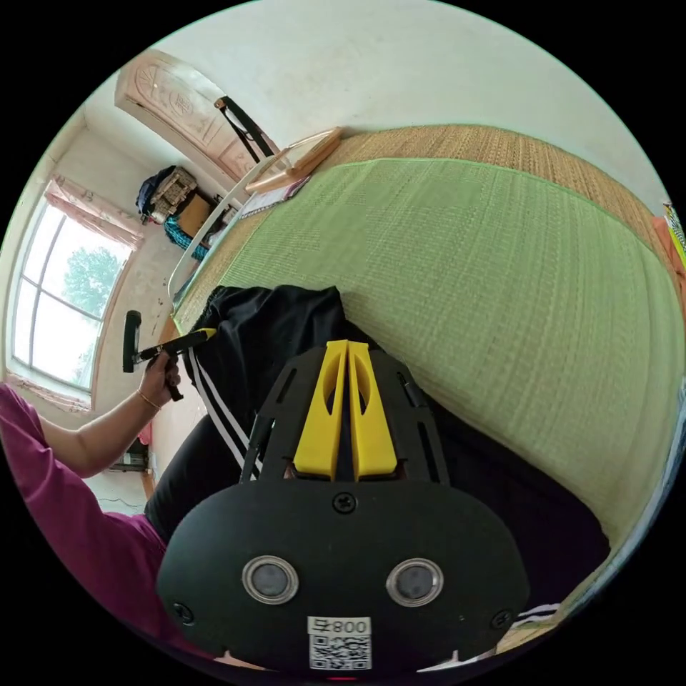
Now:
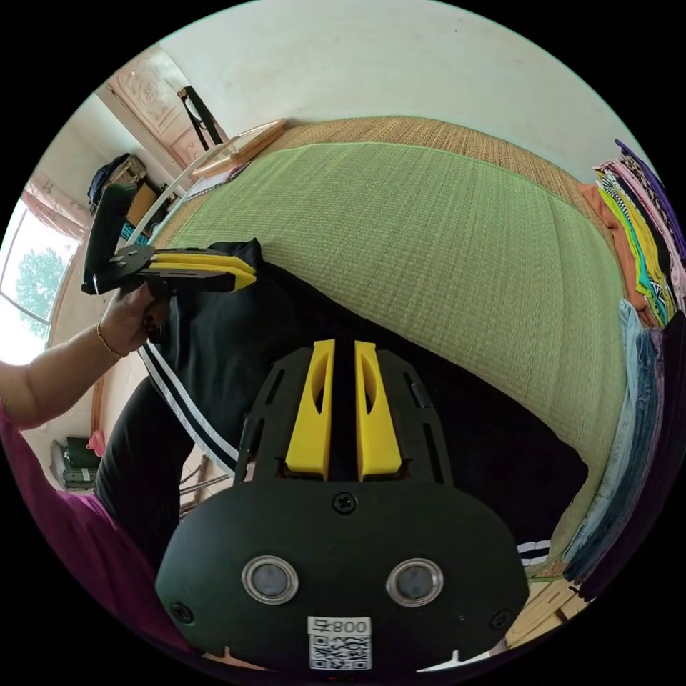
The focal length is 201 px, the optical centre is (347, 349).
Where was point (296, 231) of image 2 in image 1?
[385, 282]
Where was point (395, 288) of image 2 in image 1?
[507, 382]
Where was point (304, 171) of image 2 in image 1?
[379, 195]
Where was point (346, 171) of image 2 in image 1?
[433, 198]
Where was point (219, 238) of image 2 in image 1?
[285, 273]
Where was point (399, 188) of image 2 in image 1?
[501, 231]
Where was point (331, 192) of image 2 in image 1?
[421, 229]
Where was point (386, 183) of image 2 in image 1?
[485, 222]
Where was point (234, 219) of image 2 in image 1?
[301, 251]
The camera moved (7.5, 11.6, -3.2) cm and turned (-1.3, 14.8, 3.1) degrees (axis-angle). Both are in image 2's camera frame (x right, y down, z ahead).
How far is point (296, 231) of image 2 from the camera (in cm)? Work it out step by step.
In image 1: (385, 282)
Lens distortion: too large to triangulate
Depth by eye ≈ 36.1 cm
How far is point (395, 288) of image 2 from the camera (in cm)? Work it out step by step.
In image 1: (507, 382)
Lens distortion: too large to triangulate
Depth by eye ≈ 28.1 cm
